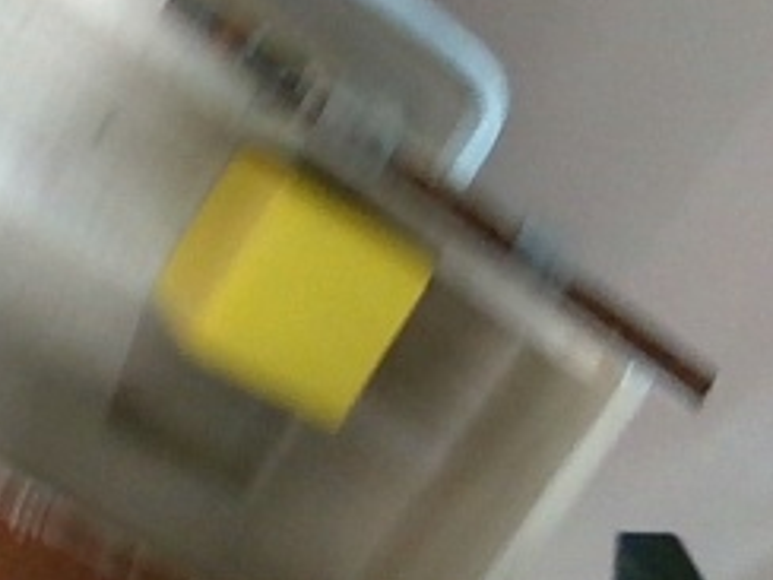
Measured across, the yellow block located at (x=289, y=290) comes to sixty-one millimetres.
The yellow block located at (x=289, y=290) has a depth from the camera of three hundred ten millimetres.
